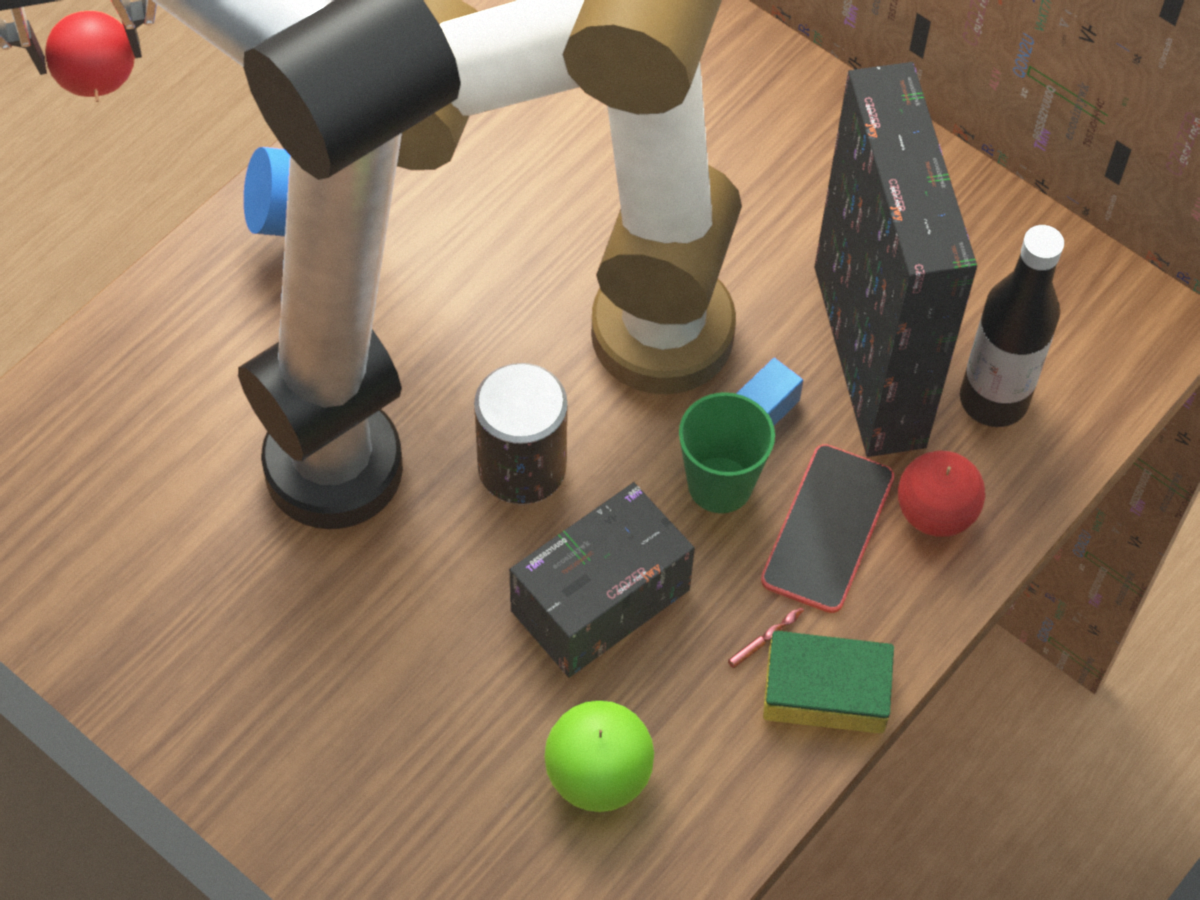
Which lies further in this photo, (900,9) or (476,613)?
(900,9)

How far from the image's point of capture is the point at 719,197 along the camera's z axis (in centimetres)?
189.0

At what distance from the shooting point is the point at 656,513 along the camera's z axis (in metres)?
1.861

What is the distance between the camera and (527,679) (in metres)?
1.871

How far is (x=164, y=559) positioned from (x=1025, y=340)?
28.17 inches

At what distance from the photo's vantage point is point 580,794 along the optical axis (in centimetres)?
176.9

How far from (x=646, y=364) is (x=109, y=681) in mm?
510

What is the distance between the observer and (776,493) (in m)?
1.959

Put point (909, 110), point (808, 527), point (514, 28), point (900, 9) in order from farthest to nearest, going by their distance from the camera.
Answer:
point (900, 9), point (808, 527), point (909, 110), point (514, 28)

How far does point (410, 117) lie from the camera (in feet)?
4.527

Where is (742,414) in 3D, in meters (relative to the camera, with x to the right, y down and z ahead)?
(0.116, -0.029, 1.919)

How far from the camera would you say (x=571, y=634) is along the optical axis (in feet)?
5.928

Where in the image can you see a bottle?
(1014, 334)

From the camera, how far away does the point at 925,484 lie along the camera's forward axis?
1.896 metres

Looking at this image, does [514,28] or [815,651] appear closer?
[514,28]

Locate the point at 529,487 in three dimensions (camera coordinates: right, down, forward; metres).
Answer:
(-0.057, 0.031, 1.921)

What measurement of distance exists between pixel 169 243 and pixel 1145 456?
40.48 inches

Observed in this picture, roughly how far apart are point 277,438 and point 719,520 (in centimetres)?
37.0
